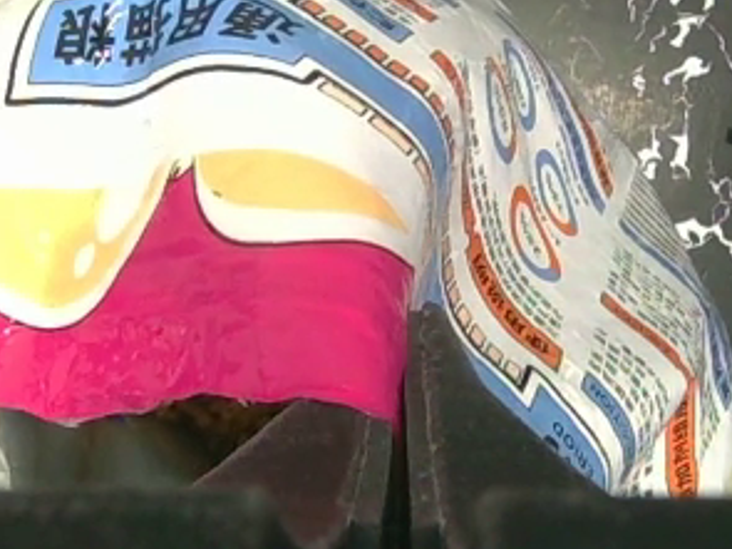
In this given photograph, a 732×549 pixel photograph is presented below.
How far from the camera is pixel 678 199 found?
45.1cm

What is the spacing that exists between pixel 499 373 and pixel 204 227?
64 millimetres

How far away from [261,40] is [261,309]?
0.161ft

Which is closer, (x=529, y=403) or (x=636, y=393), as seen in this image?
(x=529, y=403)

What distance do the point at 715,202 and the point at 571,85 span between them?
0.088 metres

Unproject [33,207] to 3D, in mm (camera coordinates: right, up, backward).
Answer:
(-54, 11, -160)

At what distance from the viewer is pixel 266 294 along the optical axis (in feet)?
0.427

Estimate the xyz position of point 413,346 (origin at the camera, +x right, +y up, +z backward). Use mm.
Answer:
(6, -9, -124)

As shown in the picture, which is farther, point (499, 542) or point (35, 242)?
point (35, 242)

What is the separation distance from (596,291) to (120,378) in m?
0.117

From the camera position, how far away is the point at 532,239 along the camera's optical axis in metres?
0.207

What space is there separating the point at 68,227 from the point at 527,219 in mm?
96

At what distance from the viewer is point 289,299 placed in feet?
0.422

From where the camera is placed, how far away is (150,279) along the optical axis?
0.474ft

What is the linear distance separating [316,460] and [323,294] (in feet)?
0.138

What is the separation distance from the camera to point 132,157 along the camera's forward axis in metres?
0.154

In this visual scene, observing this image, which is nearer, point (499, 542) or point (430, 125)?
point (499, 542)

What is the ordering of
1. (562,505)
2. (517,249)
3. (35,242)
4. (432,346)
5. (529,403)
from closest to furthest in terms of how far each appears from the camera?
(562,505) → (432,346) → (35,242) → (529,403) → (517,249)

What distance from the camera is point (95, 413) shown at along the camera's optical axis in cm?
13.9

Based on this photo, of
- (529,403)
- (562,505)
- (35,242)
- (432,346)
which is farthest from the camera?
(529,403)

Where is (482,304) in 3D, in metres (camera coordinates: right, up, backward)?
(0.022, -0.005, -0.182)

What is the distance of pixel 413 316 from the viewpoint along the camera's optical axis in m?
0.137

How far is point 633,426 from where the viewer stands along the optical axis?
8.18 inches
